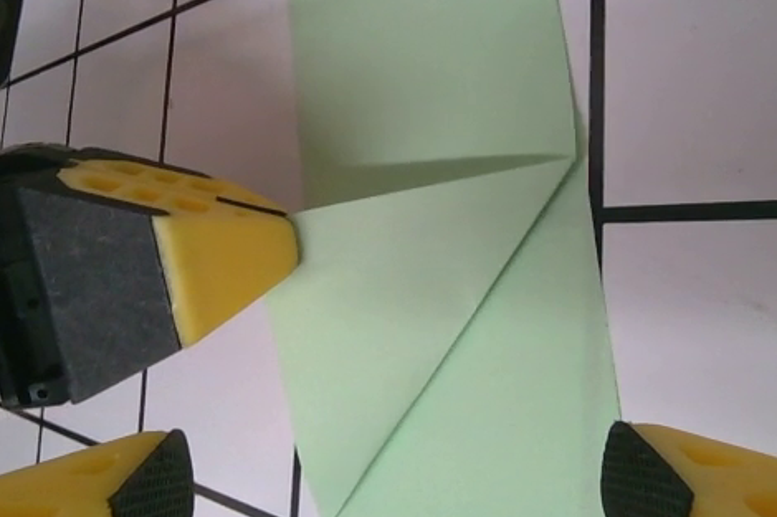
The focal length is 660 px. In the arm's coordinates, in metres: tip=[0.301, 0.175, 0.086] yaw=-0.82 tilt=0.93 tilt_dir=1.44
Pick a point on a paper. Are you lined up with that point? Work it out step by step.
Paper: at (440, 326)
Spot straight below the gripper: (613, 418)
Gap right in the picture ≈ -0.048 m
Gap up in the picture ≈ 0.023 m
Picture right, in the arm's axes = (cos(yaw), sin(yaw)) = (cos(-0.82), sin(-0.82)) = (0.682, -0.731)
Picture up, in the arm's axes = (-sin(yaw), cos(yaw)) = (0.731, 0.682)
Move = gap right × picture right + gap up × picture up = -0.048 × (0.682, -0.731) + 0.023 × (0.731, 0.682) = (-0.016, 0.051) m
New position = tip + move = (0.301, 0.175) + (-0.016, 0.051) = (0.285, 0.226) m
Length of the move = √((-0.016)² + 0.051²) = 0.053 m
Lined up (within 0.02 m)? 0.053 ≥ 0.02, so no
